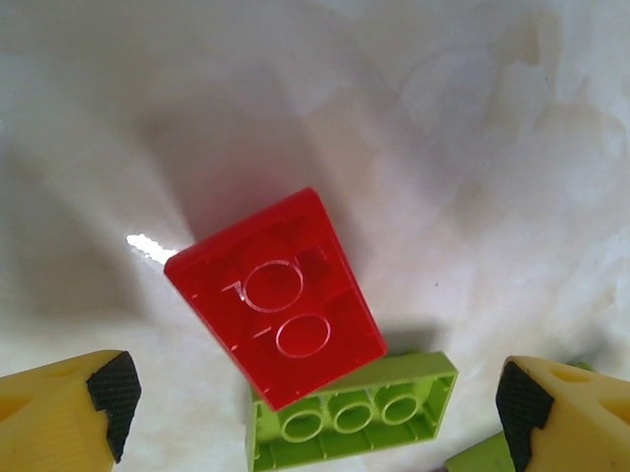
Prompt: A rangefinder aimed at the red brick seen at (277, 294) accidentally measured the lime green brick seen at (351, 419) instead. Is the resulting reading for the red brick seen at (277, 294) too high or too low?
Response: Too high

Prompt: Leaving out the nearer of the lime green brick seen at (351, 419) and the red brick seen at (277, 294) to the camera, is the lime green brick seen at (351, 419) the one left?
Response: Yes

